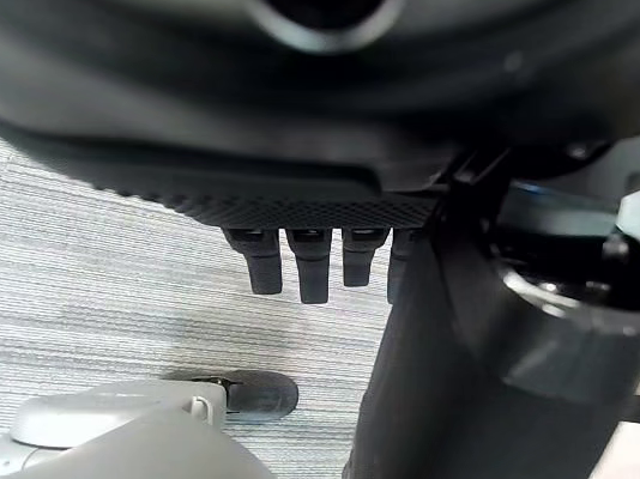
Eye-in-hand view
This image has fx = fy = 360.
Where along the depth axis is the spot at (502, 97), counting from the camera?
about 53 millimetres
distance camera the spot at (24, 94)
about 56 millimetres
Guess how far the spot at (84, 267) is from the lens.
about 529 millimetres
Which is farther from the spot the photo was taken from, the spot at (128, 364) or the spot at (584, 308)?
the spot at (128, 364)
